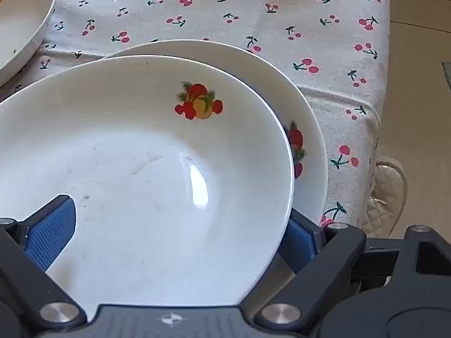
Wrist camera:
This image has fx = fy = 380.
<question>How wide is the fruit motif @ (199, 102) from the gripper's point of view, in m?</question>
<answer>0.020 meters</answer>
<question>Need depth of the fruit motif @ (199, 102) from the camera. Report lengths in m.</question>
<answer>0.170 meters</answer>
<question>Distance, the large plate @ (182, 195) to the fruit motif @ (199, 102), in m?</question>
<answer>0.042 meters</answer>
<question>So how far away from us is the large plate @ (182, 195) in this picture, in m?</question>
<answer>0.160 meters</answer>
